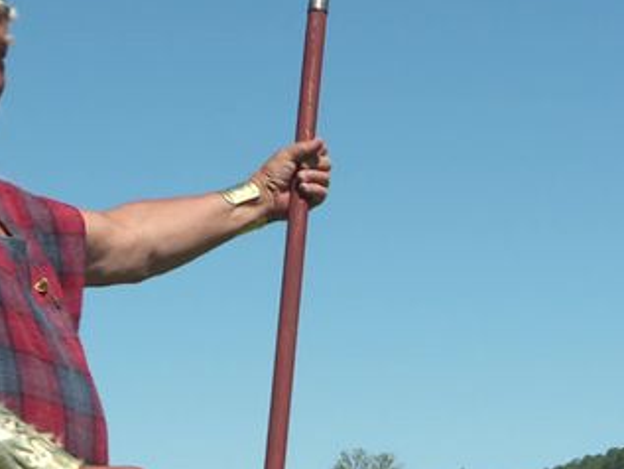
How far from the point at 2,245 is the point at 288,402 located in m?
0.88

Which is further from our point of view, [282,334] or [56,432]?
[282,334]

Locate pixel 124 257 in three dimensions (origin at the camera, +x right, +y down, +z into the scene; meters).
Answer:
(-0.45, 0.05, 4.12)

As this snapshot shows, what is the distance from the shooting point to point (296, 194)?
435 cm

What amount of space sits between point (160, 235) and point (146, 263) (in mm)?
88

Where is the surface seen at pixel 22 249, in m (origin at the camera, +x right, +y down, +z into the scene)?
(-0.59, 0.03, 3.44)

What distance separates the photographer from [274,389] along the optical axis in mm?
3949

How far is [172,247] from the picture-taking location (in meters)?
4.28

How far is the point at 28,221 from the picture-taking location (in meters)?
3.69

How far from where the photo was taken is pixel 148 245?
165 inches

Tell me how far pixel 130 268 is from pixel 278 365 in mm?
456

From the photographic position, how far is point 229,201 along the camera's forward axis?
4.40 metres

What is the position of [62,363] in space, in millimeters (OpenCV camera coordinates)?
(-478, 246, 3247)

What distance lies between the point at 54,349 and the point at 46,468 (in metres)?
0.54

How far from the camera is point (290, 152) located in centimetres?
441

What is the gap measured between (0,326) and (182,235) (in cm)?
121

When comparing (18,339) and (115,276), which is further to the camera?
(115,276)

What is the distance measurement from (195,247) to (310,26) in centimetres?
65

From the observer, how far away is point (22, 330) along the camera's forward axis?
125 inches

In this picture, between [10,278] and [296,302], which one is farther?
[296,302]

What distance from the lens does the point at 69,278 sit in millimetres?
3764
